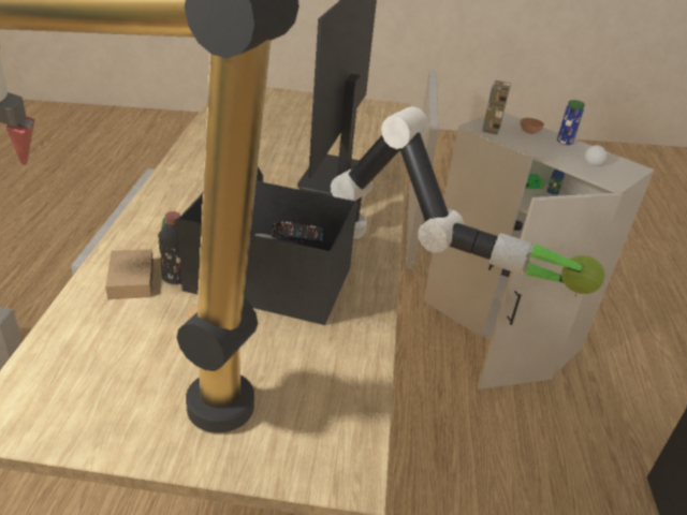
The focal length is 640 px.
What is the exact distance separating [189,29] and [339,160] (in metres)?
1.02

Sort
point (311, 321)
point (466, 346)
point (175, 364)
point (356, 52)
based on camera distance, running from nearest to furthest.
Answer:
point (175, 364) < point (311, 321) < point (356, 52) < point (466, 346)

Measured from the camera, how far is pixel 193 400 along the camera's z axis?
101.7 cm

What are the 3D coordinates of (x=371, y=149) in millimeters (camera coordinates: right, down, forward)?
(60, -228, 1360)

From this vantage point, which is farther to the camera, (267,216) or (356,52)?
(356,52)

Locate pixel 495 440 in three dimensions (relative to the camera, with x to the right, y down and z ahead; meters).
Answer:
(0.528, 0.637, 2.249)

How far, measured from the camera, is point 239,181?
771 mm

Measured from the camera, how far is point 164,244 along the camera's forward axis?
125.4 centimetres

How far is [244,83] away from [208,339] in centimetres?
37.9

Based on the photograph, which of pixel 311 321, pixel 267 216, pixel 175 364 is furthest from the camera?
pixel 267 216

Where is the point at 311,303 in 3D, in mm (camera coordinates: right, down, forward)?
(-60, 87, 1222)

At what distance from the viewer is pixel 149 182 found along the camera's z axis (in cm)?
163.7

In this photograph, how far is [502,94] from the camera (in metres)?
2.27

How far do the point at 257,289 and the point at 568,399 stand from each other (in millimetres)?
1643

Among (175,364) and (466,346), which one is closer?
(175,364)

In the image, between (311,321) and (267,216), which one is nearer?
(311,321)

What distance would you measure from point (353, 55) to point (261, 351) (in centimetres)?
82.0

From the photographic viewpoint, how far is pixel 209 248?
832 millimetres

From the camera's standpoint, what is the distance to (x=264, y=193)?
1.35 meters

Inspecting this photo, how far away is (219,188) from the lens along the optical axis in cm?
77.3

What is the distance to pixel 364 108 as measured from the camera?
216.6 cm

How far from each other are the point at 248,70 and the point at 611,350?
7.943 feet

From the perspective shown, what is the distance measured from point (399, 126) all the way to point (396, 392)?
4.456ft
